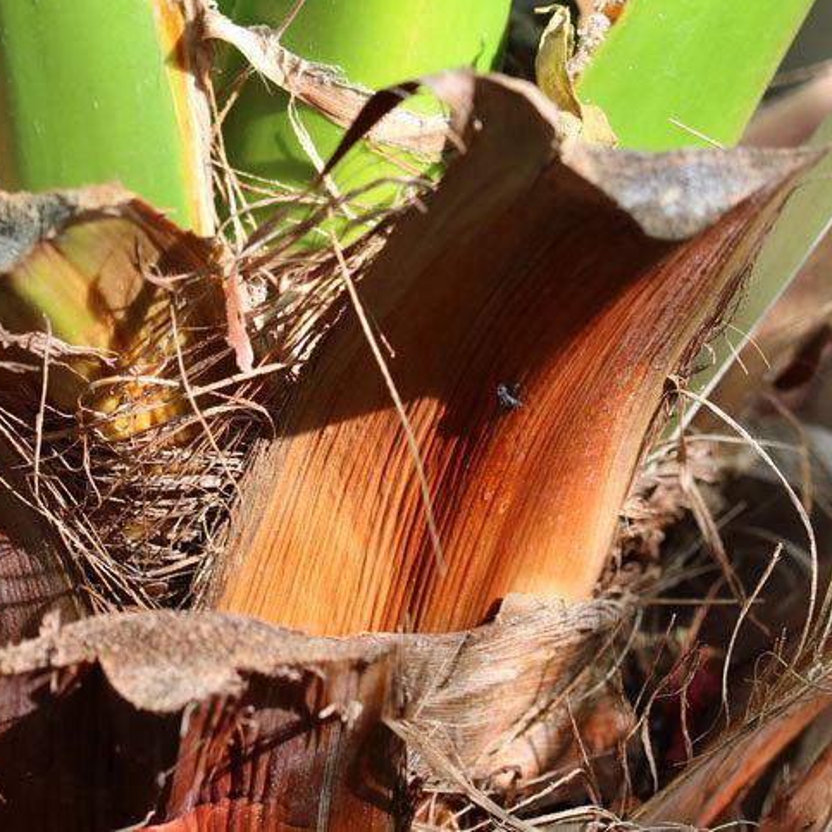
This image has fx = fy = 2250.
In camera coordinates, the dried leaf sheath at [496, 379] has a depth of 452 mm.
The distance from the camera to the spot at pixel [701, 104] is 501 mm.
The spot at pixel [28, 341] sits 451 mm from the camera.
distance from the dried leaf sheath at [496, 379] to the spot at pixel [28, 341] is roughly 94 mm
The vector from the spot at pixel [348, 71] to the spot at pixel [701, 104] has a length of 79 mm.
